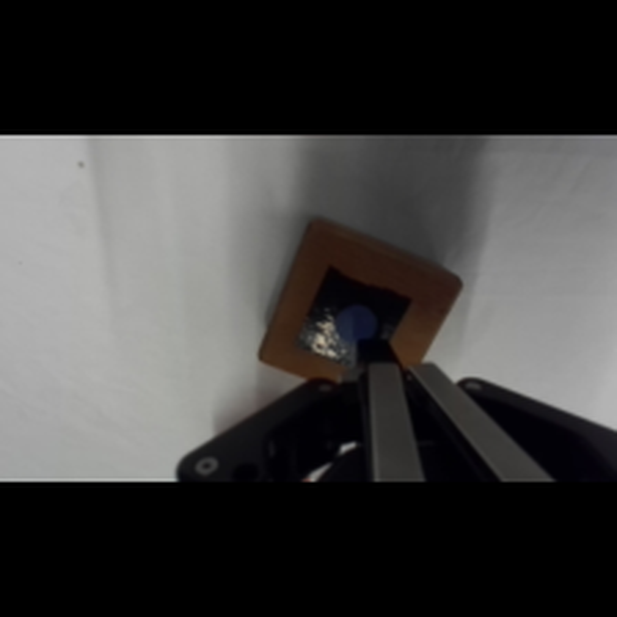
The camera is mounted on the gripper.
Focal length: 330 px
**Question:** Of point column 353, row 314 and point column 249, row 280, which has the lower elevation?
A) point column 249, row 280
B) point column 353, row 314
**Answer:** A

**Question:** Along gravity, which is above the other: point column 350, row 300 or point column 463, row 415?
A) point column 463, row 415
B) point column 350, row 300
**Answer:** A

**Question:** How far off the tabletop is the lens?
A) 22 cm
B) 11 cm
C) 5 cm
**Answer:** A

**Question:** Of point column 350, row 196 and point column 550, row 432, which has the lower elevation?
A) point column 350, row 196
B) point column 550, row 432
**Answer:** A

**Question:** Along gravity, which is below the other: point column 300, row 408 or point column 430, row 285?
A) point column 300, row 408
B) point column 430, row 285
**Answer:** B

